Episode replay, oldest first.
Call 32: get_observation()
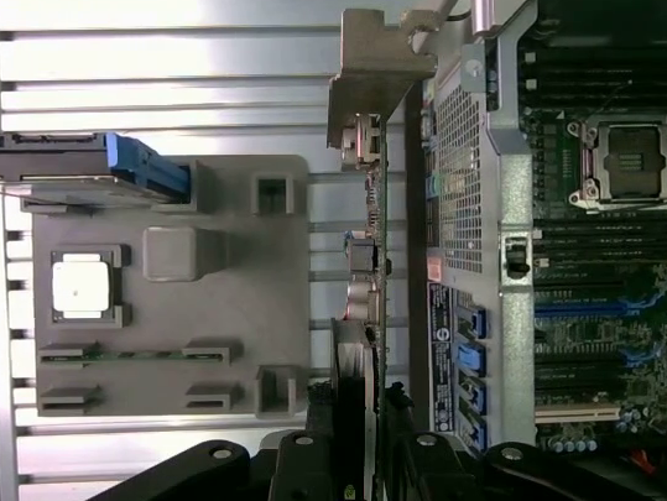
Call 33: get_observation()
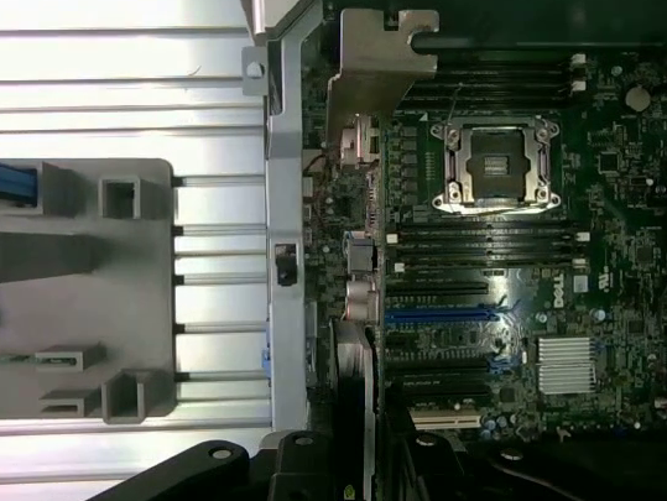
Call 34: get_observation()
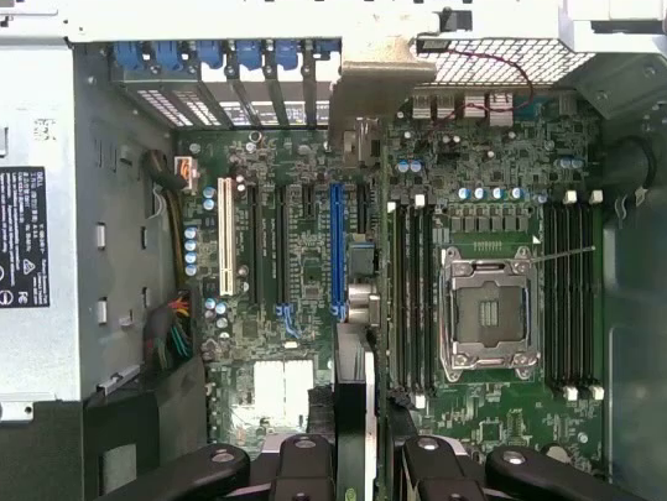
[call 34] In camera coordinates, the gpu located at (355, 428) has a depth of 13 cm.
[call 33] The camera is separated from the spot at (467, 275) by 38 cm.
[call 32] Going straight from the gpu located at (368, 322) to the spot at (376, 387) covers 2 cm.
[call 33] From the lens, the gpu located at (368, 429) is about 13 cm away.
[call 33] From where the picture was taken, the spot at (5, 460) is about 39 cm away.
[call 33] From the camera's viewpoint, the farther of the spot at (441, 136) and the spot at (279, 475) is the spot at (441, 136).
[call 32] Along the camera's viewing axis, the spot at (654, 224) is 39 cm out.
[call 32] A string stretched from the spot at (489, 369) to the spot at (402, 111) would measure 23 cm.
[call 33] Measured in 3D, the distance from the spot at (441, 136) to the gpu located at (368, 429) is 29 cm.
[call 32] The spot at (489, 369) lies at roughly 25 cm from the camera.
